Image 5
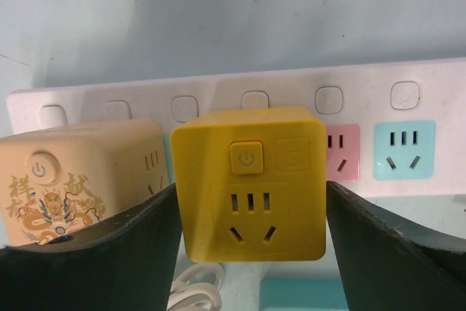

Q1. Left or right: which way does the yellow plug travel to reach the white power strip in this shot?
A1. Right.

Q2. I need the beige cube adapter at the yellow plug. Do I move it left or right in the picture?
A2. Right.

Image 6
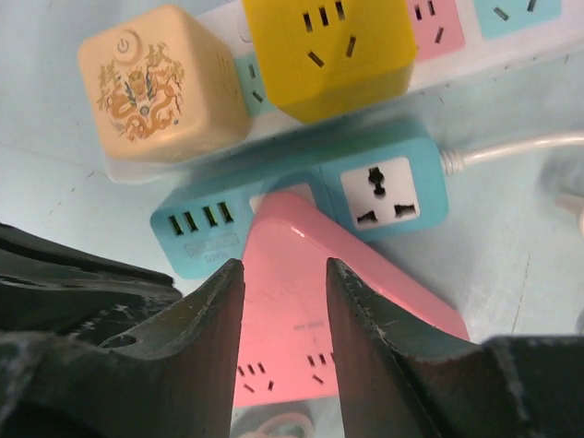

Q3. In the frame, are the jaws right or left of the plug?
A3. Left.

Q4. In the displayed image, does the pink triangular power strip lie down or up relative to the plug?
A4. Down.

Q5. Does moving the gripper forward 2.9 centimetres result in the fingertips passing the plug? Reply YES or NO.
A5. NO.

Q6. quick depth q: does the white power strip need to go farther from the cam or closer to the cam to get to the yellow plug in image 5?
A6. Closer.

